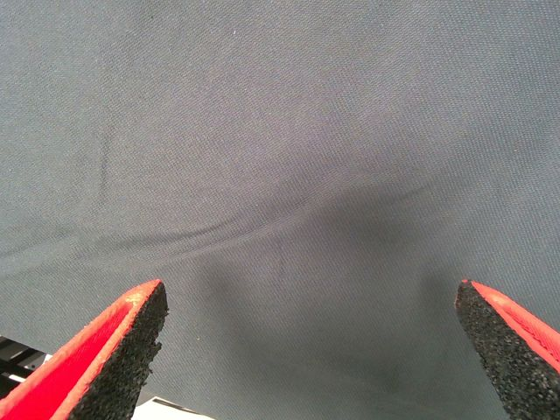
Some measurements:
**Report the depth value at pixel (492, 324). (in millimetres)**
83 mm.

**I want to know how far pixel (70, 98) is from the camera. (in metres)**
0.122 m.

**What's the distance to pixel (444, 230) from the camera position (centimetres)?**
12.8 cm.

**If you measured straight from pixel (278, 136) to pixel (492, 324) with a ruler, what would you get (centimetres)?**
8.7 cm.

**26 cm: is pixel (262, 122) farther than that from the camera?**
No.

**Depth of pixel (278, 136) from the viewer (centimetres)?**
12.3 cm.

